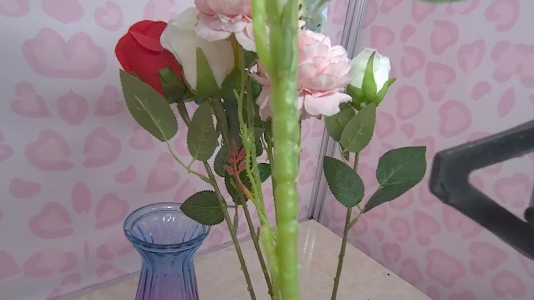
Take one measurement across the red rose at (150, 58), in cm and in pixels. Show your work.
Physical size ≈ 3.9 cm
Opposite edges: (122, 67), (170, 52)
Apparent size = √((170 - 122)² + (67 - 52)²) = 50 px
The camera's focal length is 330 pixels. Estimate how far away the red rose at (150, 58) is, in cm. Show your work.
Depth = focal length × physical size / apparent size = 330 × 3.9 / 50 = 25.7 cm
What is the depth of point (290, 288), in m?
0.084
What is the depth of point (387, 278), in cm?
76.1
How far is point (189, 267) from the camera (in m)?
0.416
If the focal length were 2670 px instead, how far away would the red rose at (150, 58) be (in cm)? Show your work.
Depth = focal length × physical size / apparent size = 2670 × 3.9 / 50 = 208.3 cm
